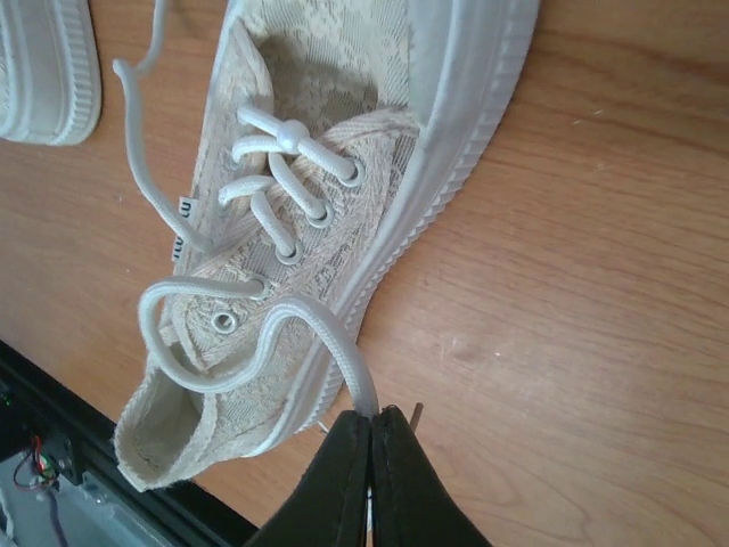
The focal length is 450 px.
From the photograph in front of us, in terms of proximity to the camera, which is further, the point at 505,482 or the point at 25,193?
the point at 25,193

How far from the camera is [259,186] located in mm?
139

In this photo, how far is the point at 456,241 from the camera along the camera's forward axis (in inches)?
6.85

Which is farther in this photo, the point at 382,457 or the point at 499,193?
the point at 499,193

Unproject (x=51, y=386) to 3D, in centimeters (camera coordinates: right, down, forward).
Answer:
(-30.3, 11.0, 42.7)

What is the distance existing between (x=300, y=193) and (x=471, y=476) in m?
0.151

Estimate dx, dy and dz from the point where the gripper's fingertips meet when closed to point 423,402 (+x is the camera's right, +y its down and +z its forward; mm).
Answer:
(25, 26, 108)

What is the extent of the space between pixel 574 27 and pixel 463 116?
0.157 ft

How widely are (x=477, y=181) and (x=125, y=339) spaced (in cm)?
28.3

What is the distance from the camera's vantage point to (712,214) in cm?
13.0

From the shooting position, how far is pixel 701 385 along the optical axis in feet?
0.474

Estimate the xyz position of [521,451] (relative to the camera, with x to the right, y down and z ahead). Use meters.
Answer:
(0.065, 0.075, 0.185)

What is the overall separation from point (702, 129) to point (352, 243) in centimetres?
10.6

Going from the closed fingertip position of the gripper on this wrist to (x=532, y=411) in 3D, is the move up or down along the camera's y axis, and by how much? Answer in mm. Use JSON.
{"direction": "down", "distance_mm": 22}

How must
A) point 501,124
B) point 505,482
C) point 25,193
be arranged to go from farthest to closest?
point 25,193
point 505,482
point 501,124

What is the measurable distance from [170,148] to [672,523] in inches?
11.17

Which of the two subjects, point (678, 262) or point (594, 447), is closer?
point (678, 262)

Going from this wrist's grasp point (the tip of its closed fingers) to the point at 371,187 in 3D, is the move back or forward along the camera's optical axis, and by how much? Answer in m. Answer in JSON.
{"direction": "forward", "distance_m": 0.036}

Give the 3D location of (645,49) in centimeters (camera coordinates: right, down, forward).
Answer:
(8.1, -6.5, 12.8)

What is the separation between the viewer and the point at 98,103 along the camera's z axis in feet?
0.848

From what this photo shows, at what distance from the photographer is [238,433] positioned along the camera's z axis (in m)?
0.173

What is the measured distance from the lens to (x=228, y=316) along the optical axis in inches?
5.68

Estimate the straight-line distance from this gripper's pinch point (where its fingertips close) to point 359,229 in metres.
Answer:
0.063

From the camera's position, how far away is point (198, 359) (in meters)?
0.152

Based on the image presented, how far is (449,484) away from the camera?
208 mm

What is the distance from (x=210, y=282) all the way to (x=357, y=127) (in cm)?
6.4

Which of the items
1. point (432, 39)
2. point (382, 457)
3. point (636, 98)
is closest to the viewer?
point (382, 457)
